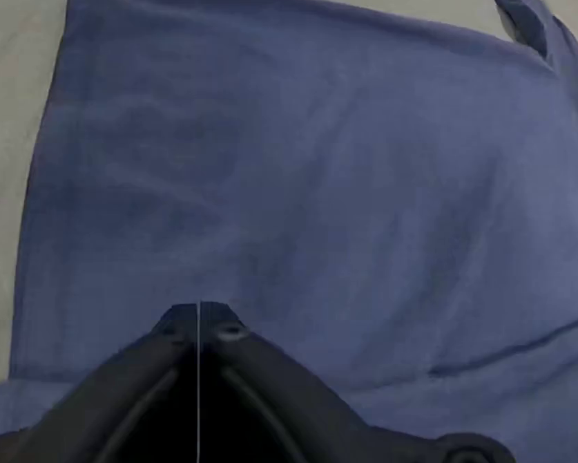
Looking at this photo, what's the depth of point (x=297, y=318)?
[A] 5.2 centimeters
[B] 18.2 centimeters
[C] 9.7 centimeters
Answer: B
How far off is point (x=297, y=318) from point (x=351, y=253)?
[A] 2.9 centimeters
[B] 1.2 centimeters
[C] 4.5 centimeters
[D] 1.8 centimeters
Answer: C
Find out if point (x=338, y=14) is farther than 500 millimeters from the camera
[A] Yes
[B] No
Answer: B
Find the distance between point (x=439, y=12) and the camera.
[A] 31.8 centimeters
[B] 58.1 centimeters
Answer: A
